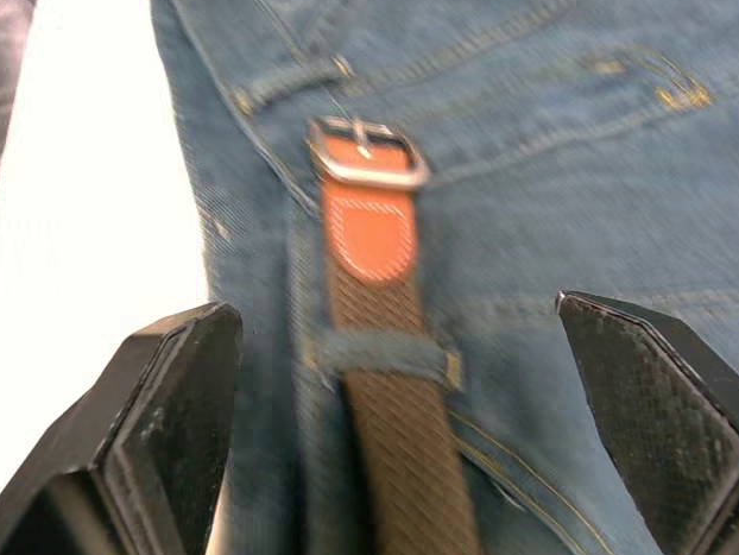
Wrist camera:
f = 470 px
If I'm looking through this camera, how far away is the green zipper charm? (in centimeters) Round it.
I can't spot any green zipper charm.
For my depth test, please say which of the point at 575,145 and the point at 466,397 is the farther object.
the point at 575,145
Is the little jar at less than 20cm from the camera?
There isn't a little jar in this view.
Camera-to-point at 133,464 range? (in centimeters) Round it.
6cm
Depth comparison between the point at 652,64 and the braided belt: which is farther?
the point at 652,64
